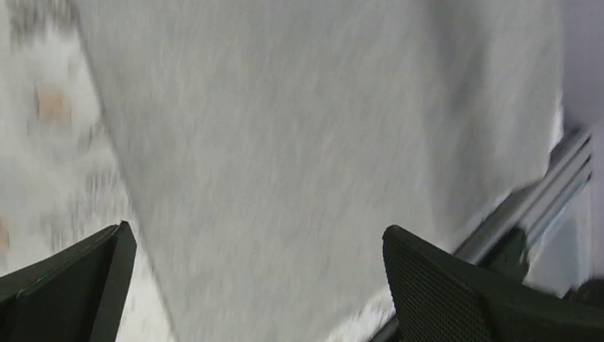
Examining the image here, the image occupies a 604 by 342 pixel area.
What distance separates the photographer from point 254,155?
26.2 centimetres

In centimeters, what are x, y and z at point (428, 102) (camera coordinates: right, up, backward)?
(10.4, 5.7, -37.2)

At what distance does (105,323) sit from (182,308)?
0.429 feet

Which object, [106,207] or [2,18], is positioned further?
[106,207]

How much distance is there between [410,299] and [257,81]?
0.555 feet

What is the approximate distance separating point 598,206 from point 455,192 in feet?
1.26

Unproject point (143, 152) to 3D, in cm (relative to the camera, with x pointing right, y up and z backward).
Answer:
(-8.2, 1.0, -21.6)

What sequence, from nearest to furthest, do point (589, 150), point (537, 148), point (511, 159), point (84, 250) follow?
point (84, 250)
point (511, 159)
point (537, 148)
point (589, 150)

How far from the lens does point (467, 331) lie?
3.56 inches

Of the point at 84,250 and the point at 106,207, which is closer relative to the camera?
the point at 84,250

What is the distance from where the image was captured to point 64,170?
192mm

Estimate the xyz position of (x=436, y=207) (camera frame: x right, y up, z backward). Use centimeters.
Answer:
(12.0, -3.3, -40.2)

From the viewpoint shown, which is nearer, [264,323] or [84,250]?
[84,250]

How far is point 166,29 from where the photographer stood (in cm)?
21.5

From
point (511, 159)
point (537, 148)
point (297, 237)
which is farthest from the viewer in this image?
point (537, 148)

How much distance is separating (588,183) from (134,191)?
65.8 centimetres

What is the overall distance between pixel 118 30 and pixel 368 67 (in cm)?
18.0

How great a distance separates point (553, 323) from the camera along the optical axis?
66 millimetres

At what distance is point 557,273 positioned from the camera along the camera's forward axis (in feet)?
2.03

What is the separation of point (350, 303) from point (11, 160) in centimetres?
25.6

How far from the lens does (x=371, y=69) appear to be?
32.1cm

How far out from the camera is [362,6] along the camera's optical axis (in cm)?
30.6

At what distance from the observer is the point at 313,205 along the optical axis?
30.0cm
